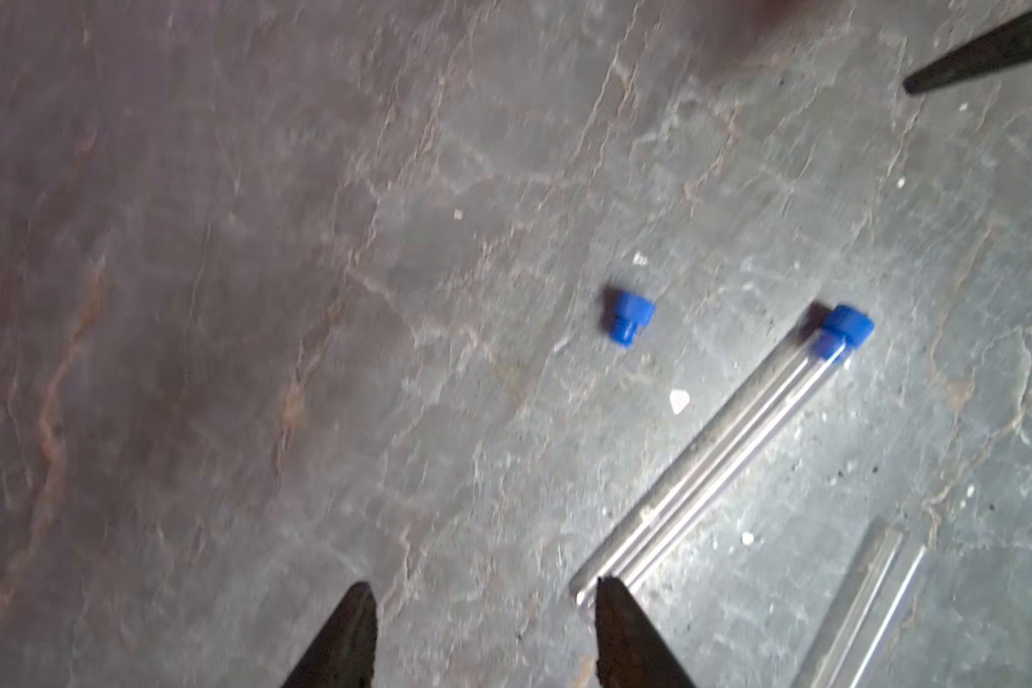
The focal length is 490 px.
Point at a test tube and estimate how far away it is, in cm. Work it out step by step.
Location: (774, 392)
Opposite edges: (579, 606), (853, 308)
Apparent span = √((853 - 579)² + (606 - 308)²) = 405 px
True span ≈ 16.3 cm
Distance from the camera = focal length · true span / apparent span = 490 · 16.3 / 405 = 19.7 cm
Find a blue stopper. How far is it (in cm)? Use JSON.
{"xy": [633, 310], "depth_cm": 20.5}
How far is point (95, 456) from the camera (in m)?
0.221
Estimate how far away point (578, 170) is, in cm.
21.1
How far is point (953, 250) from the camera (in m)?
0.207
